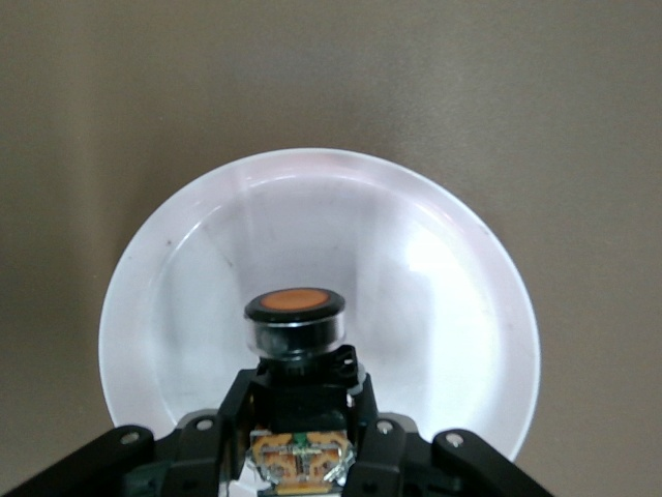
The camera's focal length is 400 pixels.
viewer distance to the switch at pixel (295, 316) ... 12.5 cm
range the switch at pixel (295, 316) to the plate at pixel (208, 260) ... 6.5 cm
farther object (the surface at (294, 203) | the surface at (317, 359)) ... the surface at (294, 203)
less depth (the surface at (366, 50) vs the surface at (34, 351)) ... the surface at (366, 50)
